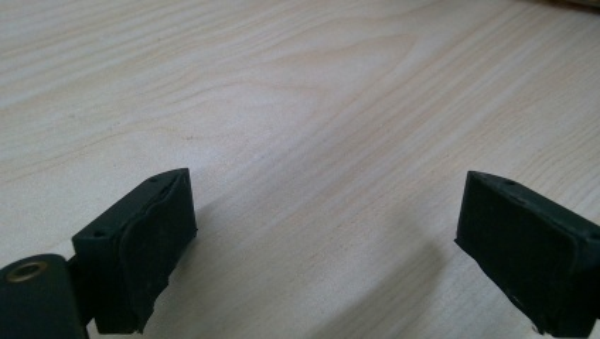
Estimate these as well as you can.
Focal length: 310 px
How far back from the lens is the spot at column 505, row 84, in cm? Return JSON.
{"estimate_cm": 13.8}

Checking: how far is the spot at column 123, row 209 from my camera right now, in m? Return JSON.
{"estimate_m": 0.068}

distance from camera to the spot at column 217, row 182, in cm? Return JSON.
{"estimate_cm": 10.6}

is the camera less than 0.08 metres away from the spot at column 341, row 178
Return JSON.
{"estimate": false}

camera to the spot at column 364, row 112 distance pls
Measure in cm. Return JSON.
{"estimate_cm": 12.4}

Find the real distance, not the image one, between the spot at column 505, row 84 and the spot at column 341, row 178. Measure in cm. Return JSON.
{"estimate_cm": 9.3}

